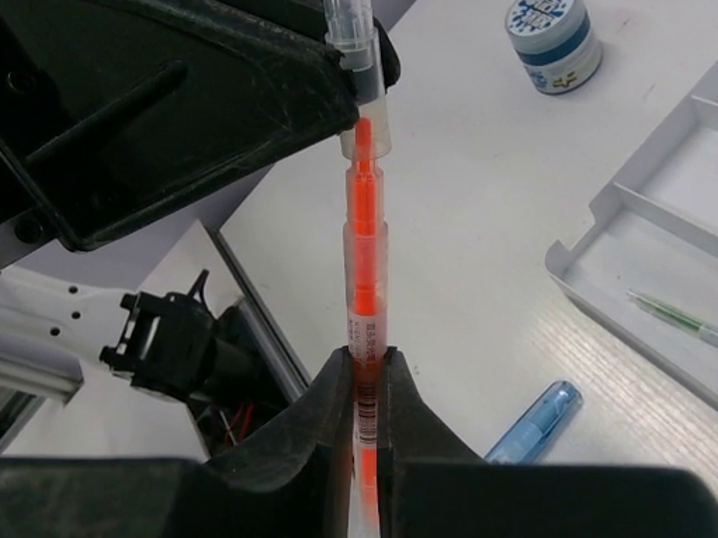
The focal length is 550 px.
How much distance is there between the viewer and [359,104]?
10.6 cm

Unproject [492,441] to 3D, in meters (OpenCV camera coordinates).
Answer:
(0.096, 0.125, 0.387)

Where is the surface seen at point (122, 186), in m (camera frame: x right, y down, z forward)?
(-0.056, -0.020, 0.136)

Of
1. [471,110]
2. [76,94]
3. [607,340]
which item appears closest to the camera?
[76,94]

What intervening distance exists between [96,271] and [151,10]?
726mm

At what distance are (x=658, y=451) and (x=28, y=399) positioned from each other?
87.6cm

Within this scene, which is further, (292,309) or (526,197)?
(292,309)

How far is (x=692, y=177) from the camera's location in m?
0.382

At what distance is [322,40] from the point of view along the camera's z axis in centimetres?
11.1

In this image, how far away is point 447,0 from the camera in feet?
2.187

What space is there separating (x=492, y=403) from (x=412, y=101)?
0.362 meters

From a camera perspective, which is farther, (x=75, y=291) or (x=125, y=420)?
(x=125, y=420)

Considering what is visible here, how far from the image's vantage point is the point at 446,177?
53.4 cm

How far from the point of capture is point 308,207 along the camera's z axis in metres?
0.647

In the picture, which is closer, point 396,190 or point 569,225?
point 569,225

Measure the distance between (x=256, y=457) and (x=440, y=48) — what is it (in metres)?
0.629

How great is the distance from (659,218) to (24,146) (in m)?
0.375

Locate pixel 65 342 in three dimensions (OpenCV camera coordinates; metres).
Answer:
(-0.230, 0.058, 0.441)

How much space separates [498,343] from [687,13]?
31.9cm

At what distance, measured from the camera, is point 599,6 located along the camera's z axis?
0.513 m

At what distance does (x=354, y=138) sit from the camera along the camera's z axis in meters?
0.112

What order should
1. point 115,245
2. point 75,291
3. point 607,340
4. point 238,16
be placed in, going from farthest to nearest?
point 115,245 > point 75,291 > point 607,340 > point 238,16

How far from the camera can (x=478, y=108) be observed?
55.1 centimetres
